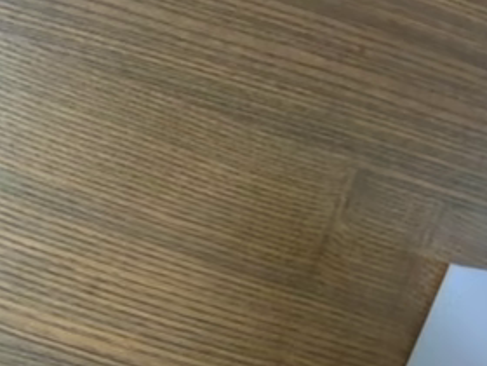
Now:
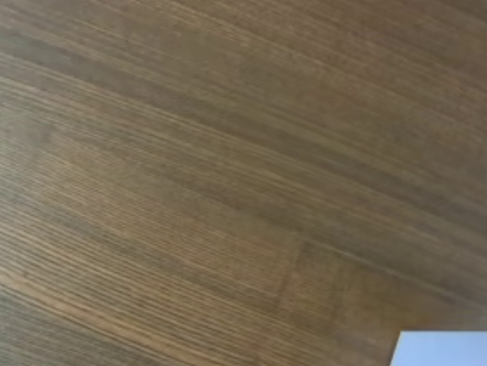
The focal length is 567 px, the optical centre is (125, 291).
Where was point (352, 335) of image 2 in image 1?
[431, 315]
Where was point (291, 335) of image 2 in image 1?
[333, 322]
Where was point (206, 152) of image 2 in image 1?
[189, 23]
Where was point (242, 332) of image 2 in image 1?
[255, 322]
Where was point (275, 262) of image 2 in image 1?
[309, 207]
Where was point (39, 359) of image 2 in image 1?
out of view
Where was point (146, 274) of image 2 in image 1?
[98, 243]
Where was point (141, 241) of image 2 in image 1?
[86, 189]
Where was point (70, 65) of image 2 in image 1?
out of view
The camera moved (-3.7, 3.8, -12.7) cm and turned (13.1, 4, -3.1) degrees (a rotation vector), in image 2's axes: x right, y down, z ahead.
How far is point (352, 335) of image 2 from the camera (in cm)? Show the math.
Same point in image 1: (431, 315)
Lens distortion: small
With the camera's turn undone = (431, 315) rotated by (-13.1, -4, 3.1) degrees = (387, 461)
Disparity in y = 461 - 335 = 126 px
Pixels from centre = 461 - 291 = 170 px
Depth = (focal length * move down - pixels from centre * move ahead) / disparity = (567 * 3.8 - 170 * (-12.7)) / 126 = (2154.6 - (-2159)) / 126 = 4313.6 / 126 = 34.2 cm
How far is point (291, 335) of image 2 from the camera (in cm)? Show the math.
Same point in image 1: (333, 322)
Lens distortion: small
With the camera's turn undone = (333, 322) rotated by (-13.1, -4, 3.1) degrees = (291, 464)
Disparity in y = 464 - 335 = 129 px
Pixels from centre = 464 - 291 = 173 px
Depth = (focal length * move down - pixels from centre * move ahead) / disparity = (567 * 3.8 - 173 * (-12.7)) / 129 = (2154.6 - (-2197.1)) / 129 = 4351.7 / 129 = 33.7 cm
